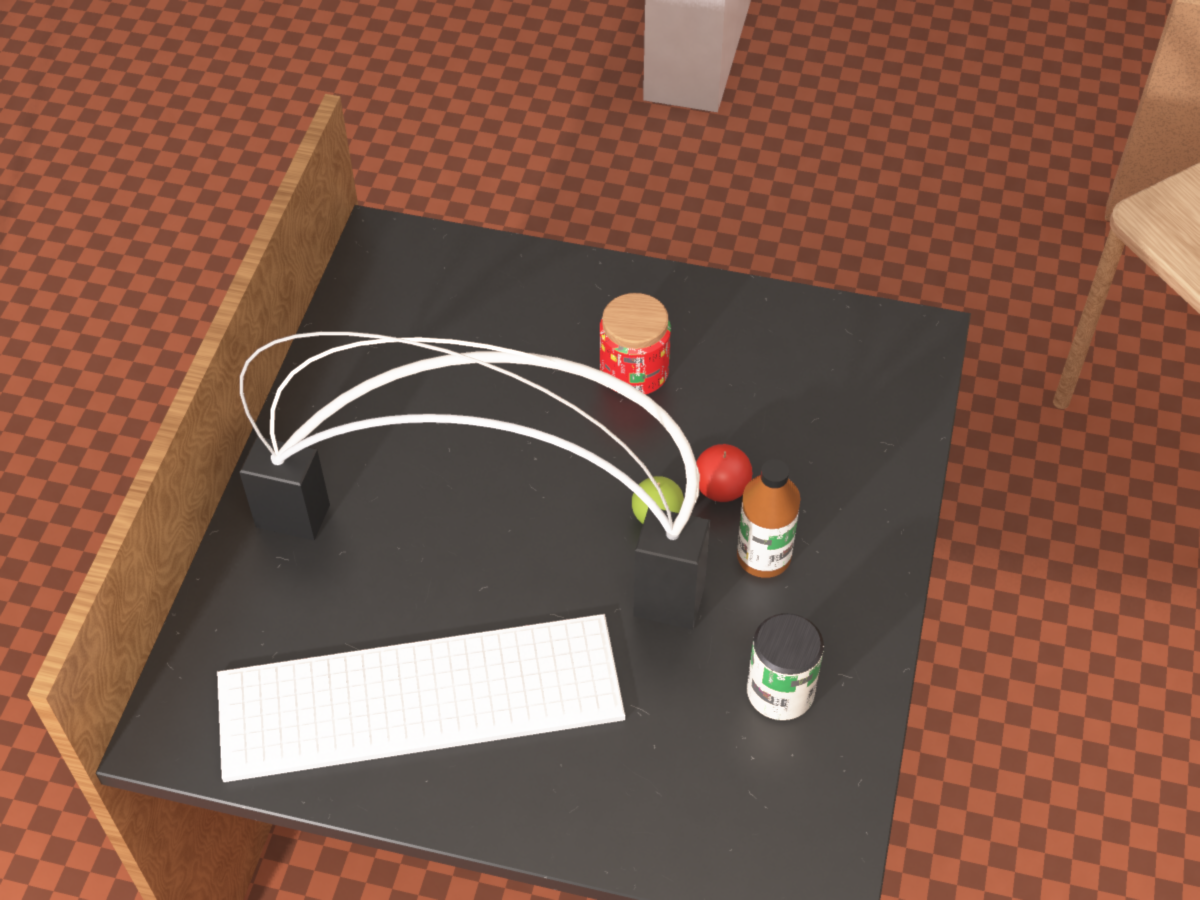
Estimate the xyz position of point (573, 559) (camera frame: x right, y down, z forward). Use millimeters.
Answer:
(-31, 127, 2006)

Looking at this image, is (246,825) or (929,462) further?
(246,825)

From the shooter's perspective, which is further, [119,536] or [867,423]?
[867,423]

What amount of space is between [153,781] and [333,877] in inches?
27.15

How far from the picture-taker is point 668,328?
209.9cm

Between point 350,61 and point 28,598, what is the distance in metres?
1.34

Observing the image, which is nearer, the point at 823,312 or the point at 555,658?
the point at 555,658

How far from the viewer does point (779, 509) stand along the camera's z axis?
1891mm

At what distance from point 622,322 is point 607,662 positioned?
426 mm

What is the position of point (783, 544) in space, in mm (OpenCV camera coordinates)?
(206, 106, 1941)

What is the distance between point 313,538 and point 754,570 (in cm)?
51.5

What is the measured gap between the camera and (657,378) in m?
2.13

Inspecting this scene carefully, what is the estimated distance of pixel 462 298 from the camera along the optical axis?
2247 millimetres

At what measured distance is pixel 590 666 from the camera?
6.254 feet

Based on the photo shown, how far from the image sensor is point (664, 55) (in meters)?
3.33

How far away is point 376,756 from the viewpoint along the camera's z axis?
185.1 centimetres

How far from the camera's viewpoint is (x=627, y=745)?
6.116 feet

